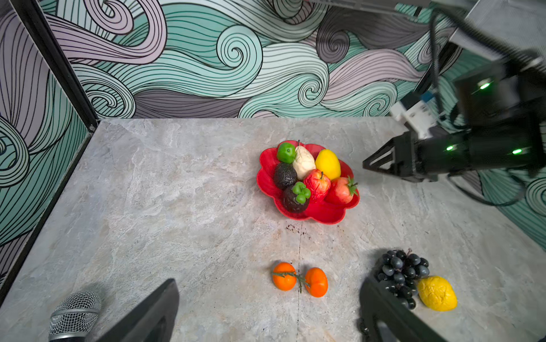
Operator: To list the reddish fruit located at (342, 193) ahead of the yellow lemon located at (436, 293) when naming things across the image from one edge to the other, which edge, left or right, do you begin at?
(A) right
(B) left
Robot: B
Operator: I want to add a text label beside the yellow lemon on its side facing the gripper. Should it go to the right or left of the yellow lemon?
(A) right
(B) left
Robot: B
